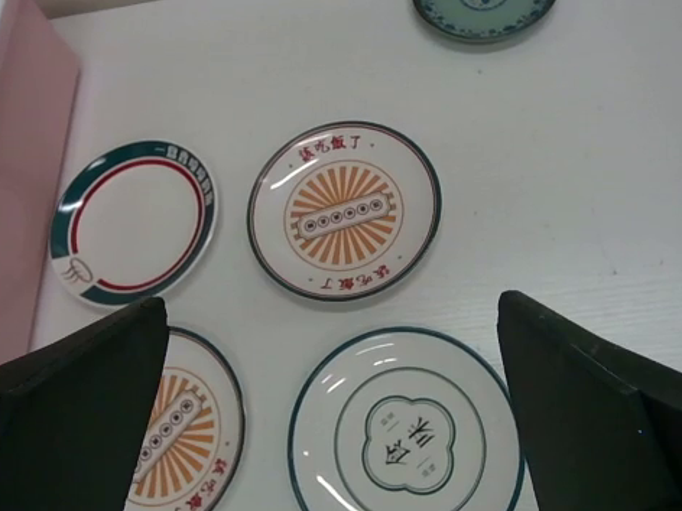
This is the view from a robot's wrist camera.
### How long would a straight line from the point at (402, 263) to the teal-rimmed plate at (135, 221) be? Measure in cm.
roughly 28 centimeters

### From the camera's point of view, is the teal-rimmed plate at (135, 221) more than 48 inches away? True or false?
false

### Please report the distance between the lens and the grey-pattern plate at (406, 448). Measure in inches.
roughly 18 inches

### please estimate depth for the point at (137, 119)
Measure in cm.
roughly 62 centimeters

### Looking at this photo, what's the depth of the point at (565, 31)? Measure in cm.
roughly 55 centimeters

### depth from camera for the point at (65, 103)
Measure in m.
roughly 0.62 meters

